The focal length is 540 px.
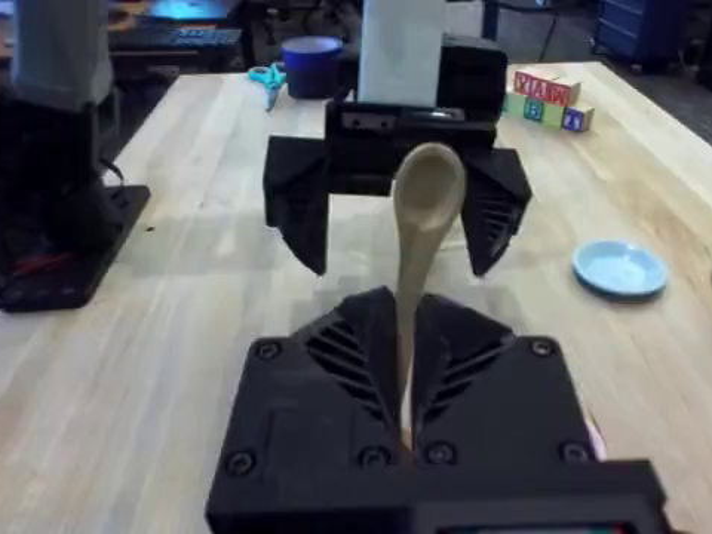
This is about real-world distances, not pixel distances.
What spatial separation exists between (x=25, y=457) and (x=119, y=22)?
1494 mm

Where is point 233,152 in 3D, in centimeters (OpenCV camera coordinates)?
(-15.8, -15.0, 72.0)

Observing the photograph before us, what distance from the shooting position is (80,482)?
0.340 metres

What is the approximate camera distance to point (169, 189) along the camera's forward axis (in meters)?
0.642

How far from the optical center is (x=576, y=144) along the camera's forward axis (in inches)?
27.29

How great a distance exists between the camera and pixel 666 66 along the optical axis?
3509 millimetres

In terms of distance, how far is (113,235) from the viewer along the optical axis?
542 millimetres

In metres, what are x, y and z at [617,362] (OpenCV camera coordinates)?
(0.192, 0.071, 0.386)

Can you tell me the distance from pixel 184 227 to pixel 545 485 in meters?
0.526

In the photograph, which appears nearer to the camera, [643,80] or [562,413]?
[562,413]

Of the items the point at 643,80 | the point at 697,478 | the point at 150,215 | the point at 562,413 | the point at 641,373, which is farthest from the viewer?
the point at 643,80

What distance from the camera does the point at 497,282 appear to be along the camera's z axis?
0.470 meters

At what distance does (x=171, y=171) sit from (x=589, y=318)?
51.1 centimetres

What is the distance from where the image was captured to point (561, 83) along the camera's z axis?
71.3cm

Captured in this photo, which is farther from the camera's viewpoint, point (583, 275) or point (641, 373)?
point (583, 275)

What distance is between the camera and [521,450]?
0.110 metres

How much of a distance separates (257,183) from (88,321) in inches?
10.05

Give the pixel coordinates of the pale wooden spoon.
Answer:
[419, 252]
